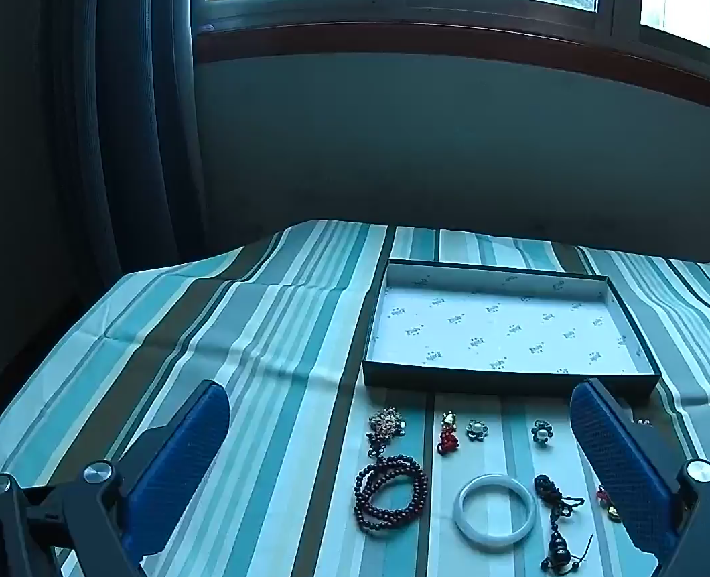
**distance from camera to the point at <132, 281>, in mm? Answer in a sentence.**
The point at <132, 281> sits 596 mm from the camera.

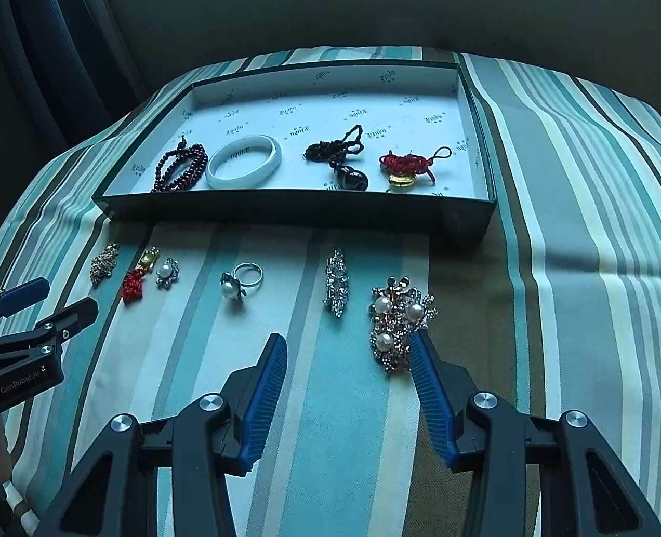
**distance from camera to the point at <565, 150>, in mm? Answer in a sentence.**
The point at <565, 150> sits 224 mm from the camera.

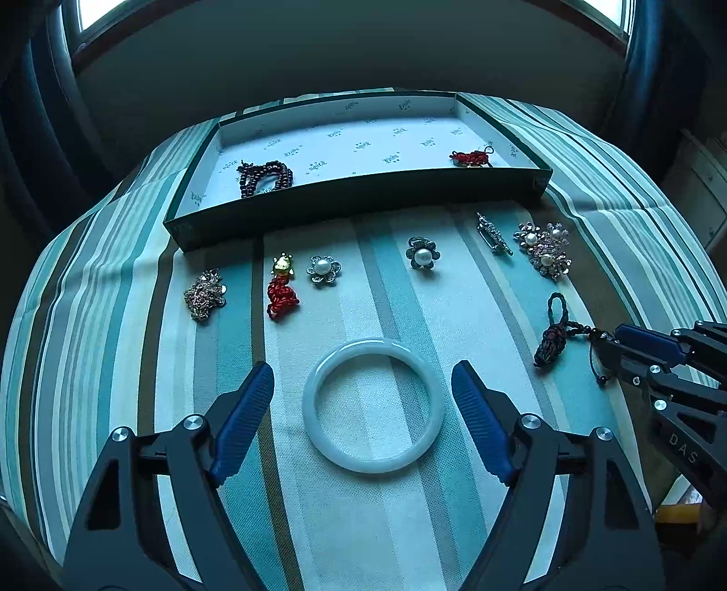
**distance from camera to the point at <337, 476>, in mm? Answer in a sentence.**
The point at <337, 476> sits 113 mm from the camera.

